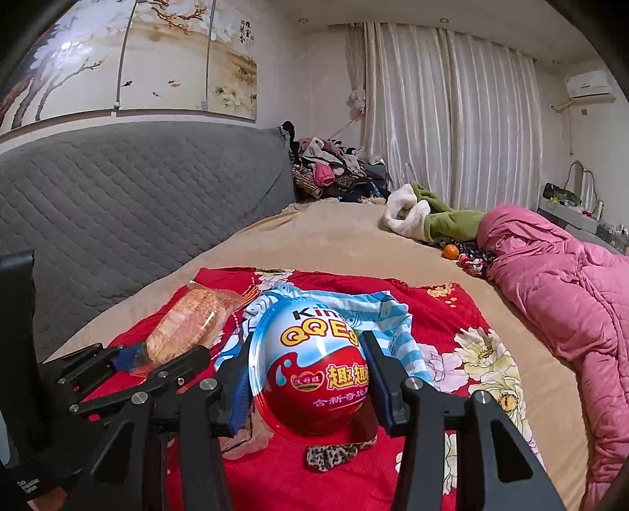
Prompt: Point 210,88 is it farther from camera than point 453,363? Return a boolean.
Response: True

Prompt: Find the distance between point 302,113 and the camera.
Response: 229.6 centimeters.

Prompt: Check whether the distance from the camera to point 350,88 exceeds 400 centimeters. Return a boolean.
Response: False

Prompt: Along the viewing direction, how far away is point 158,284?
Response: 68.2 centimeters.

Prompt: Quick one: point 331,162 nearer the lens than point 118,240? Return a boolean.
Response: False

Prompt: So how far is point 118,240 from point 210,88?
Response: 110.3 centimeters.

